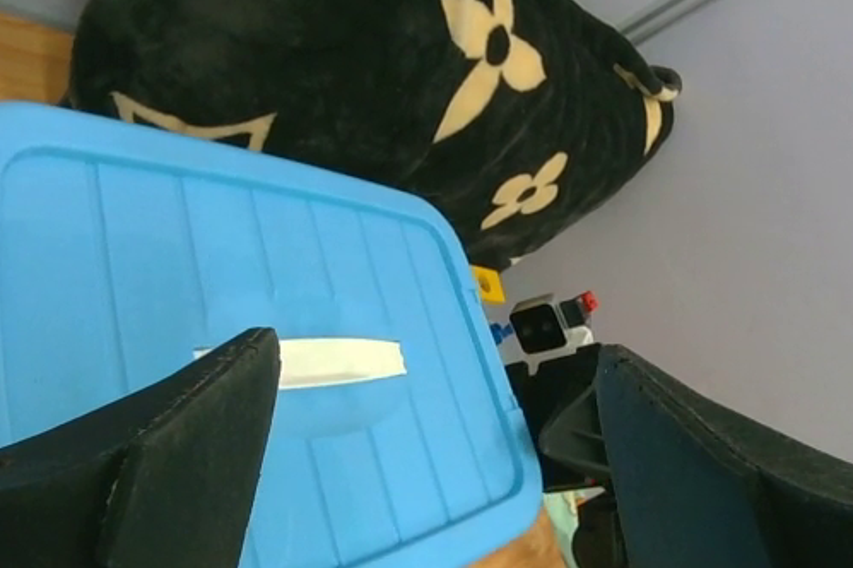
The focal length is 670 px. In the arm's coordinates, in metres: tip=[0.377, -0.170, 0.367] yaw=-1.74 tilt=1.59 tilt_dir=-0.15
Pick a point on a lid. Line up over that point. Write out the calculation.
Lid: pixel (187, 312)
Spot straight below the gripper: (122, 500)
Error right in the picture ≈ -0.002 m
Error up in the picture ≈ 0.074 m
Picture right, in the arm's axes = (cos(yaw), sin(yaw)) = (cos(-1.74), sin(-1.74)) = (-0.168, -0.986)
Picture up, in the arm's axes = (-sin(yaw), cos(yaw)) = (0.986, -0.168)
Move = error right × picture right + error up × picture up = -0.002 × (-0.168, -0.986) + 0.074 × (0.986, -0.168) = (0.073, -0.010) m
Target = tip + move = (0.377, -0.170) + (0.073, -0.010) = (0.450, -0.180) m
Length of the move = √(0.073² + (-0.010)²) = 0.074 m
Lined up already (within 0.02 m)? 0.074 ≥ 0.02, so no
